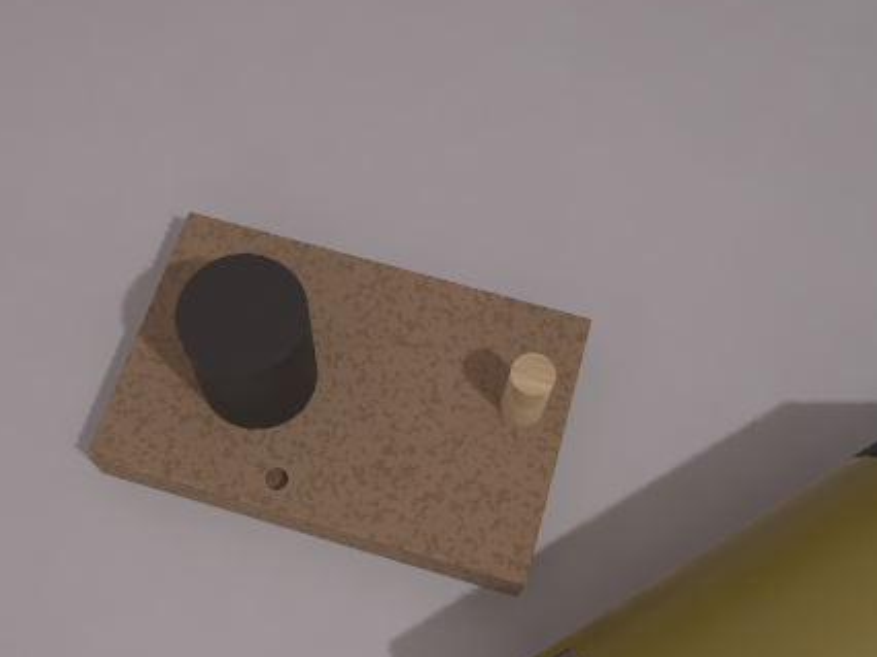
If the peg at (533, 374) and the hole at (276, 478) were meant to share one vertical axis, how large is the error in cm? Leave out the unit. 7.1
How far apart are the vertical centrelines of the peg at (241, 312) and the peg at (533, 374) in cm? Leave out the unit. 7.4
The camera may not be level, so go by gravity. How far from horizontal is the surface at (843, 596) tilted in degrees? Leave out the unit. 13
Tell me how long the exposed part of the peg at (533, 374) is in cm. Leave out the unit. 2.4
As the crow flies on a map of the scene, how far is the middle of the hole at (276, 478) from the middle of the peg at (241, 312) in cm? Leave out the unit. 3.1
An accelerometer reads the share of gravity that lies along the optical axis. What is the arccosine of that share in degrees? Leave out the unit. 24
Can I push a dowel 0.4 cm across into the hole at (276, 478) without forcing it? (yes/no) Yes.
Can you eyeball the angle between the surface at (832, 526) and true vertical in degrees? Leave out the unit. 49
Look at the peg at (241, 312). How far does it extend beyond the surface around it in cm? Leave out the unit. 4.1
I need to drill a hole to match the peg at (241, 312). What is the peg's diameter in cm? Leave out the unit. 3.3
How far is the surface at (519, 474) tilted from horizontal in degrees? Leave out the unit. 0
